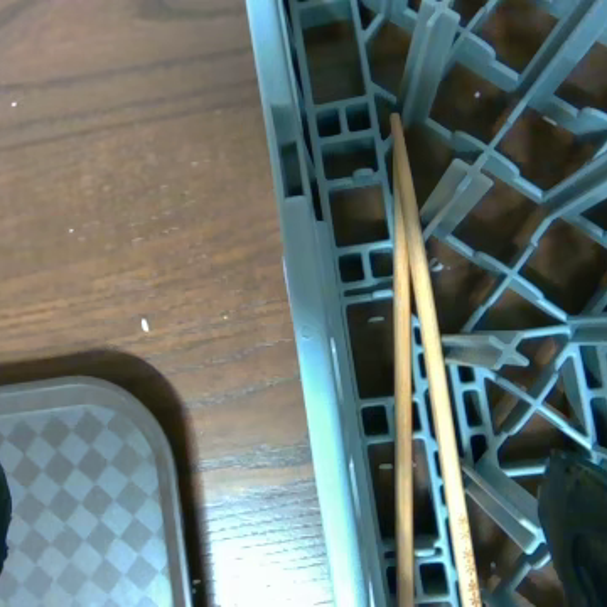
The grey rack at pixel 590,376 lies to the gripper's right.
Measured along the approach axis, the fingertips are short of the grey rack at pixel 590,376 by 4.8 inches.
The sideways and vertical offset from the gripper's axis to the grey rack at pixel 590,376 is 5.4 inches to the right and 2.0 inches down.
